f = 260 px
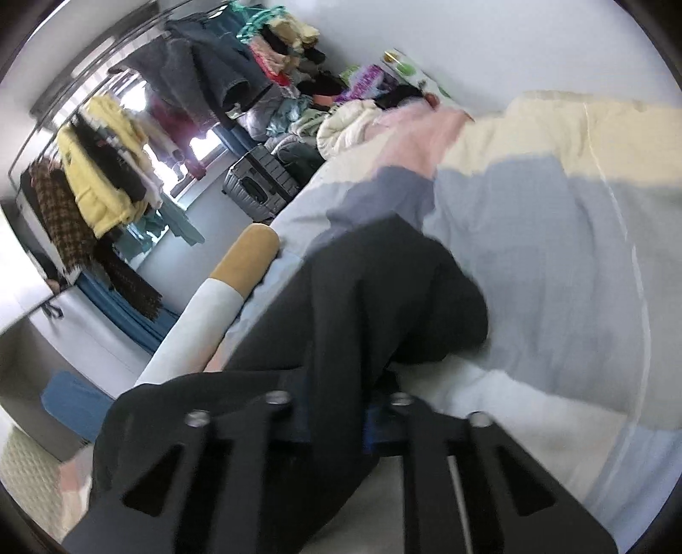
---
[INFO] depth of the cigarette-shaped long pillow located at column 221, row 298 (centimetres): 34.6
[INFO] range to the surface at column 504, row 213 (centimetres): 17.0
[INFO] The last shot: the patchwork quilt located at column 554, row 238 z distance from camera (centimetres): 12.9
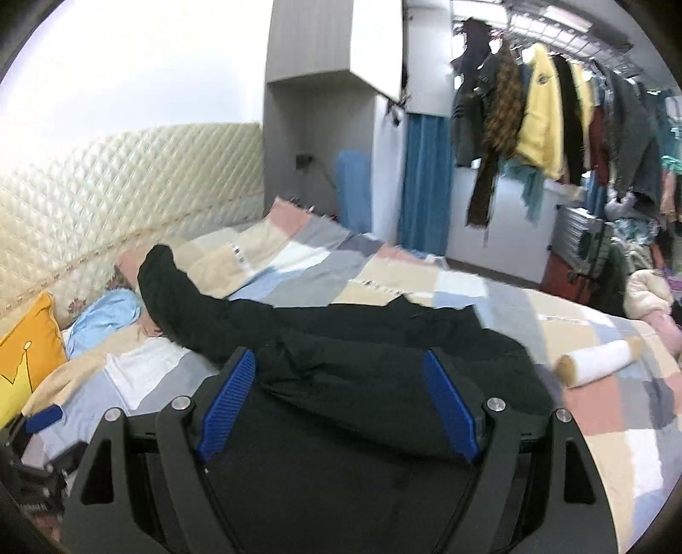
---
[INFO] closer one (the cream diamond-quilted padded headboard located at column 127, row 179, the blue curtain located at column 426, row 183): cream diamond-quilted padded headboard
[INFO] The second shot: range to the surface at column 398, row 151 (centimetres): 165.1
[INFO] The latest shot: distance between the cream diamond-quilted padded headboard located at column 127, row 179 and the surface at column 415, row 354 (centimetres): 92.7
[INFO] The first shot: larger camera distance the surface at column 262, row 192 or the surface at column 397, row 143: surface at column 262, row 192
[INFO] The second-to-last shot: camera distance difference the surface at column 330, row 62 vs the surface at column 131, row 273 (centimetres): 25.8
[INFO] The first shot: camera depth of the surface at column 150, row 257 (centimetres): 163.8
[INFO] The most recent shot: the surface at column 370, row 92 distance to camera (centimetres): 112.8
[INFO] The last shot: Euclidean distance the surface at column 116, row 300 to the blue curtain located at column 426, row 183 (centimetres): 205.7
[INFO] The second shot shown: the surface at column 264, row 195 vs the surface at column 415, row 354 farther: surface at column 264, row 195
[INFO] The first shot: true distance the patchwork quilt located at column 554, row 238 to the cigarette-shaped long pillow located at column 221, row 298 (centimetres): 38.0
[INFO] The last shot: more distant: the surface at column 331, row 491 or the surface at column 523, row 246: surface at column 523, row 246
